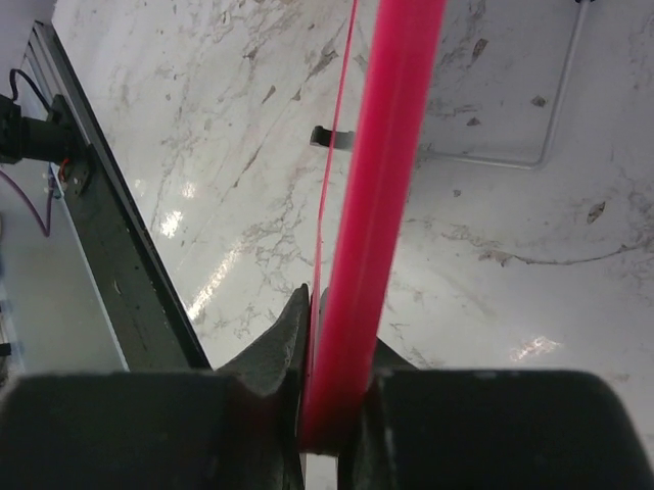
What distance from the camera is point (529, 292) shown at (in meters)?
0.24

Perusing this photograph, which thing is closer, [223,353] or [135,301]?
[223,353]

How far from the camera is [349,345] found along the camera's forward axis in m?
0.07

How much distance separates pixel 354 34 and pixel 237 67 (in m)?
0.14

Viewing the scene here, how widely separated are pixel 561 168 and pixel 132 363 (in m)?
0.53

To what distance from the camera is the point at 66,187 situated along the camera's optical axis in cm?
65.2

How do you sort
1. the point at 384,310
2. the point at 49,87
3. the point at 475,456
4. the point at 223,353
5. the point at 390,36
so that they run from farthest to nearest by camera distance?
the point at 49,87, the point at 223,353, the point at 384,310, the point at 390,36, the point at 475,456

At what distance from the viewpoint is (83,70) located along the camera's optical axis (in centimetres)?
63.4

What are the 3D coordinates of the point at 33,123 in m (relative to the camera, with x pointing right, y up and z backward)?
(-0.445, 0.188, -0.601)

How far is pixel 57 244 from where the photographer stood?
679mm

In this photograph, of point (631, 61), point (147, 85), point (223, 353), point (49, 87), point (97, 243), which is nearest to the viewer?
point (631, 61)

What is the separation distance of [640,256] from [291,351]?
0.710 feet

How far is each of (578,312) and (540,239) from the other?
0.156ft

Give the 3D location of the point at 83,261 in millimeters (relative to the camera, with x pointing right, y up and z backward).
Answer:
(-377, -25, -618)

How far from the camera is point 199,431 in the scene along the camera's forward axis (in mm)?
34

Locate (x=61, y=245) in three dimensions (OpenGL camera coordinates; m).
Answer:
(-0.447, 0.001, -0.670)

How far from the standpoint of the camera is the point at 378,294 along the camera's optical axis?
6.6 cm

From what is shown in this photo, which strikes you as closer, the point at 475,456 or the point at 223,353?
the point at 475,456

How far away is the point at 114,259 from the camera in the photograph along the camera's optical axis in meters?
0.56

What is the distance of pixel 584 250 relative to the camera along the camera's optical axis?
0.23 meters

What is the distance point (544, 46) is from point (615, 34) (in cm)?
3.5

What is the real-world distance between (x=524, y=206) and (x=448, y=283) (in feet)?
0.23
